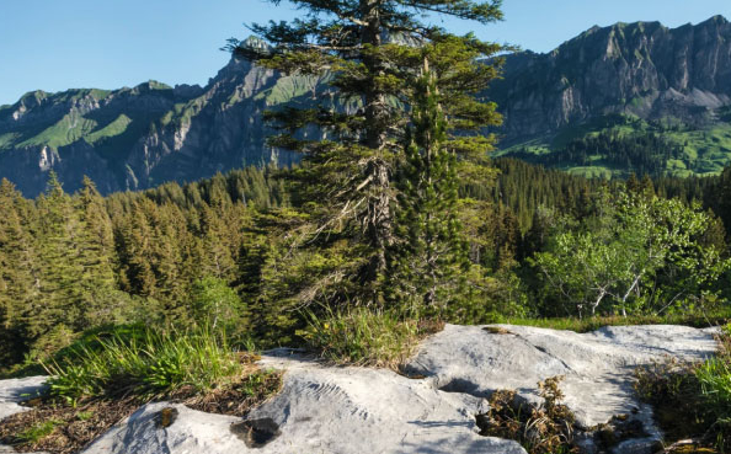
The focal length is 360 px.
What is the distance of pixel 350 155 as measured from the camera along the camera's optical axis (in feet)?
37.6

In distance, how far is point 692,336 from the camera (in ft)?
19.8

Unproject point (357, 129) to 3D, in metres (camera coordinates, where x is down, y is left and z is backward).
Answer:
(-3.56, 0.28, -13.16)

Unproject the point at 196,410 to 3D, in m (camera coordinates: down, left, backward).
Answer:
(2.11, 1.95, -4.15)

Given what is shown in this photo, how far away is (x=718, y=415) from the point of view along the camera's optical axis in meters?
3.41

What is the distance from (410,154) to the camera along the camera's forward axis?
9.46 m

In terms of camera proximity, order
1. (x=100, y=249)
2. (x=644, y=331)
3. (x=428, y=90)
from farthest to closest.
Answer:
(x=100, y=249), (x=428, y=90), (x=644, y=331)

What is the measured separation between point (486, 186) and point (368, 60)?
246 inches

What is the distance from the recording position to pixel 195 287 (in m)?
42.6

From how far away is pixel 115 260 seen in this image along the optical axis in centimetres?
5494

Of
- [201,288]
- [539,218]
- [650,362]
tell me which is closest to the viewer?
[650,362]

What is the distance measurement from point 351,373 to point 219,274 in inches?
1889

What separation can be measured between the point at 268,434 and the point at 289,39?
12804 millimetres

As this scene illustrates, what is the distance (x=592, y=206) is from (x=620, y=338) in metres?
60.2

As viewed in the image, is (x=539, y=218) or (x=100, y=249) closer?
(x=100, y=249)

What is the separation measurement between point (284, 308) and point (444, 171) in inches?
257

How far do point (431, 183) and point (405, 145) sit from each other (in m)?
1.39

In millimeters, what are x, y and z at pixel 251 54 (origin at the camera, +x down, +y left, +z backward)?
(-5876, 3872, -12271)

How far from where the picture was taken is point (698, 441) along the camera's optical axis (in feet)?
10.6

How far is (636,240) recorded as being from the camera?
19.0 meters

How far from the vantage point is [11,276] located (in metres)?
45.2

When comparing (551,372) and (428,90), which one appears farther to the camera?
(428,90)

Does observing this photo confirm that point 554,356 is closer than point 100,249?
Yes
